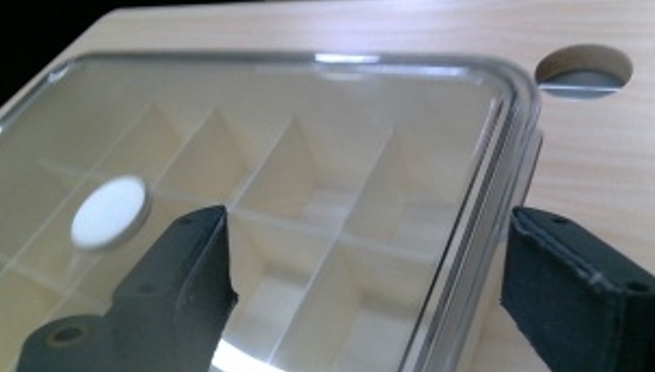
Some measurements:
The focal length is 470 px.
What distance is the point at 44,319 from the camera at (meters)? 0.257 m.
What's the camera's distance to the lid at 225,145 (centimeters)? 28.4 cm.
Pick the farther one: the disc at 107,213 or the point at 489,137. The disc at 107,213.
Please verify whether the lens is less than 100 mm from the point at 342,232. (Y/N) N.
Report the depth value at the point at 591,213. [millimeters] 214 mm.
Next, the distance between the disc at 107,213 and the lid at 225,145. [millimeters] 105 mm.
